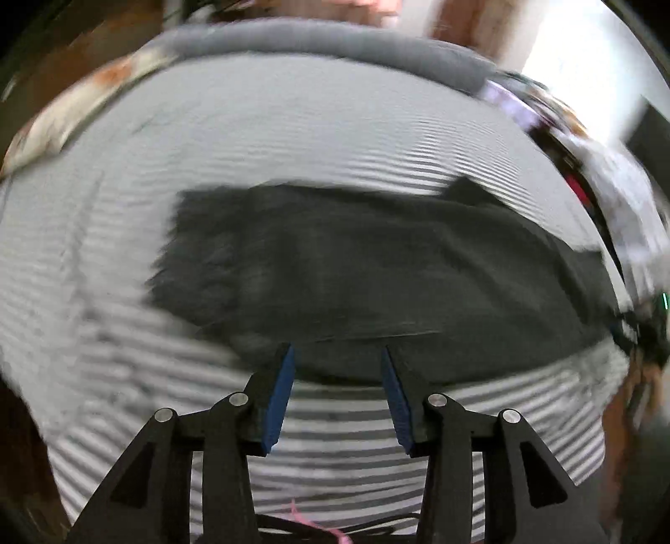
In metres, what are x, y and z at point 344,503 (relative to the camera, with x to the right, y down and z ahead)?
(0.006, 0.153, 0.129)

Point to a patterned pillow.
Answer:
(84,105)

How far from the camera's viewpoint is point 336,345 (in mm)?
176

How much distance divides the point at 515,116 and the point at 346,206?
7.317 feet

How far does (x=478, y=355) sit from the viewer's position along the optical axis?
19.3 cm

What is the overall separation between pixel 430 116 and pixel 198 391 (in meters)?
0.593

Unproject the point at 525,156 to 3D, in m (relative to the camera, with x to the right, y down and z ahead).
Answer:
(0.528, -0.349, 0.507)

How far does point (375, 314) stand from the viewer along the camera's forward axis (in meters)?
0.191

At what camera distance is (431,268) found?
0.722 feet

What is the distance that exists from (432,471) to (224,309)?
160mm

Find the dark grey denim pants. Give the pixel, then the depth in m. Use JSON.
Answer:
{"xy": [377, 268], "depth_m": 0.209}

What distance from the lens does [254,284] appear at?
0.180 metres

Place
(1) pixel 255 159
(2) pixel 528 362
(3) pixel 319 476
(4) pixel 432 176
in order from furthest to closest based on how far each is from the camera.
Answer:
(4) pixel 432 176, (1) pixel 255 159, (2) pixel 528 362, (3) pixel 319 476

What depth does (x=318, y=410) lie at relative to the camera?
0.162 meters

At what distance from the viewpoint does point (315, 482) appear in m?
0.137

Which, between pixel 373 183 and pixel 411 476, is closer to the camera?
pixel 411 476

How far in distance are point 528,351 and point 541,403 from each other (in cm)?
6.6

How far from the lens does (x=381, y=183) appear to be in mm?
272

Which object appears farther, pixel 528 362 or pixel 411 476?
pixel 528 362
